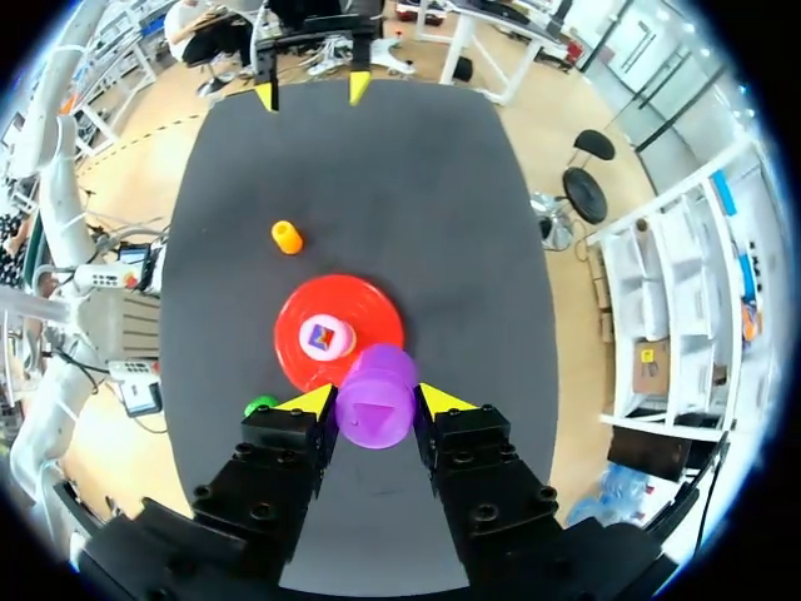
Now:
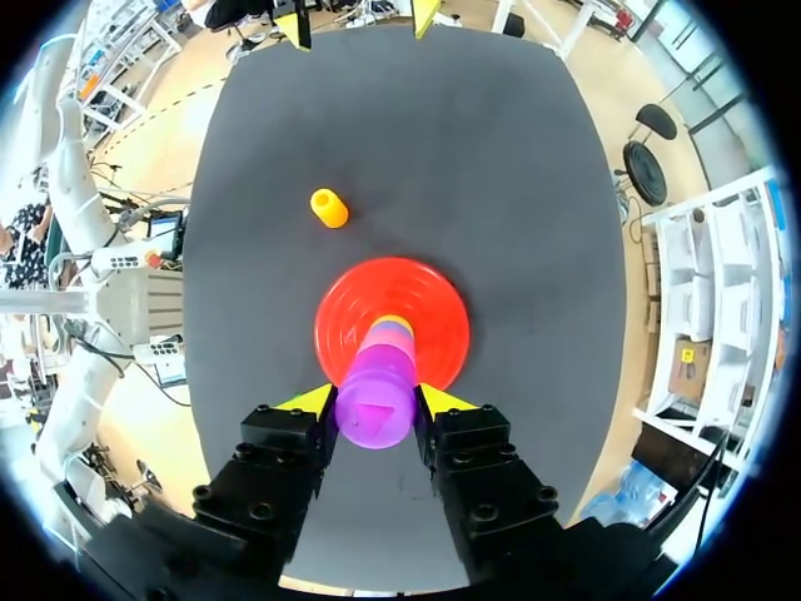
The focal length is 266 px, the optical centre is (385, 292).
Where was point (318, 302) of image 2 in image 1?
[277, 317]
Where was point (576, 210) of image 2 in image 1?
[499, 230]
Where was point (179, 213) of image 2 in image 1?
[147, 246]
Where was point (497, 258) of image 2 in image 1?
[426, 275]
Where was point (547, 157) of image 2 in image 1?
[472, 188]
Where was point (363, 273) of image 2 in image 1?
[314, 290]
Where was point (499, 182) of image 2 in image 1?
[428, 212]
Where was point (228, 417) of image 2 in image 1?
[198, 426]
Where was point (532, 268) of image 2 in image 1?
[459, 281]
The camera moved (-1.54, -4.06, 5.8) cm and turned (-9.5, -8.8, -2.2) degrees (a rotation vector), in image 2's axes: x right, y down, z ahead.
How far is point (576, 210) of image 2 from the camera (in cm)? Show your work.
In image 1: (499, 230)
Lens distortion: too large to triangulate
Depth ≈ 27.8 cm
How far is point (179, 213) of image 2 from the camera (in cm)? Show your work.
In image 1: (147, 246)
Lens distortion: too large to triangulate
Depth ≈ 73.2 cm
